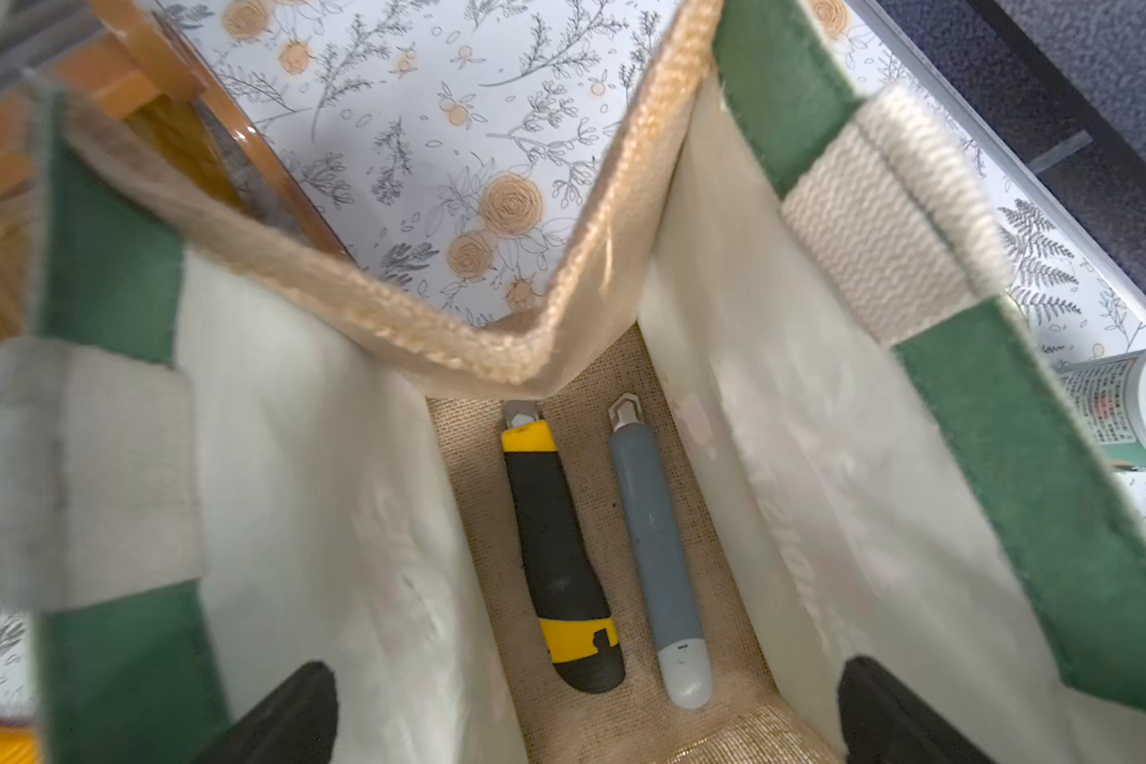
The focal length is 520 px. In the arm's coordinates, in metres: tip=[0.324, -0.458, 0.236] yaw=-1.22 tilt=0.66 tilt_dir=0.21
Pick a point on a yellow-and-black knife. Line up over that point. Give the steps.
Yellow-and-black knife: at (562, 560)
Spot straight below the gripper: (543, 555)
Error right in the picture ≈ 0.012 m
Error up in the picture ≈ -0.002 m
Picture right, in the arm's axes = (cos(yaw), sin(yaw)) = (cos(-1.22), sin(-1.22)) = (0.344, -0.939)
Picture up, in the arm's axes = (-sin(yaw), cos(yaw)) = (0.939, 0.344)
Move = error right · picture right + error up · picture up = 0.012 · (0.344, -0.939) + (-0.002) · (0.939, 0.344) = (0.002, -0.012) m
New position = tip + move = (0.324, -0.458) + (0.002, -0.012) = (0.326, -0.470) m
Distance to move = √(0.002² + (-0.012)²) = 0.012 m
Already lined up (within 0.02 m)? 0.012 < 0.02, so yes
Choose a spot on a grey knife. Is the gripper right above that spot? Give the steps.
Grey knife: at (657, 560)
Spot straight below the gripper: (543, 555)
Error right in the picture ≈ 0.067 m
Error up in the picture ≈ -0.003 m
Picture right, in the arm's axes = (cos(yaw), sin(yaw)) = (cos(-1.22), sin(-1.22)) = (0.344, -0.939)
Picture up, in the arm's axes = (-sin(yaw), cos(yaw)) = (0.939, 0.344)
Move = error right · picture right + error up · picture up = 0.067 · (0.344, -0.939) + (-0.003) · (0.939, 0.344) = (0.020, -0.064) m
New position = tip + move = (0.324, -0.458) + (0.020, -0.064) = (0.344, -0.522) m
Distance to move = √(0.020² + (-0.064)²) = 0.067 m
Lined up (within 0.02 m)? 0.067 ≥ 0.02, so no
